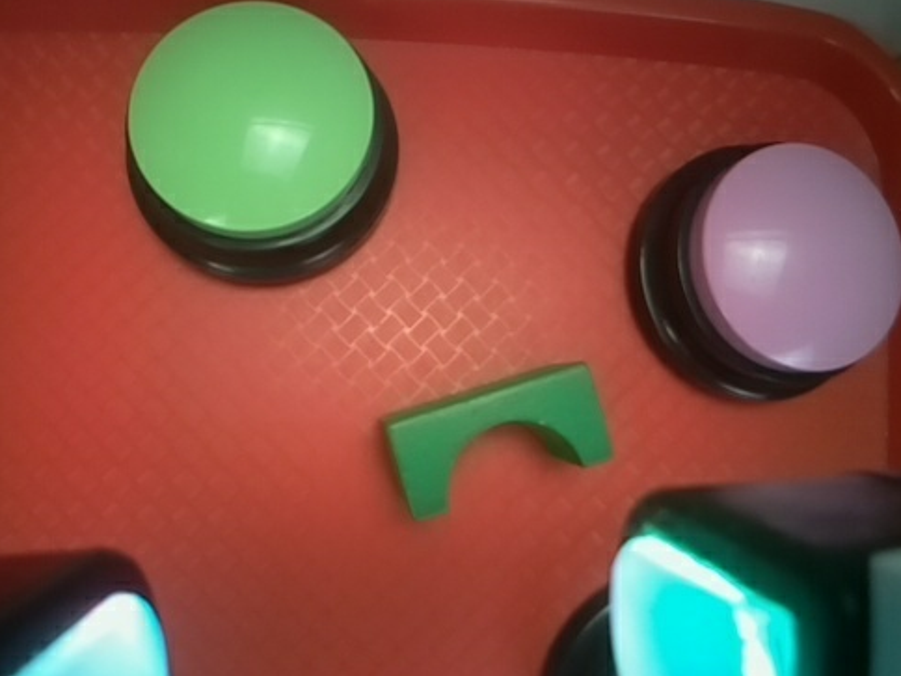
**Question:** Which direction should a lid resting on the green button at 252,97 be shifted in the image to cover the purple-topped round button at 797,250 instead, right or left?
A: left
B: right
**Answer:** B

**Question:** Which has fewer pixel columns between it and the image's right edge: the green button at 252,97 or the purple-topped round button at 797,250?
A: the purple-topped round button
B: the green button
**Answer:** A

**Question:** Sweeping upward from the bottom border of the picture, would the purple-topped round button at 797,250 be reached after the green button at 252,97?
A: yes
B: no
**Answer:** B

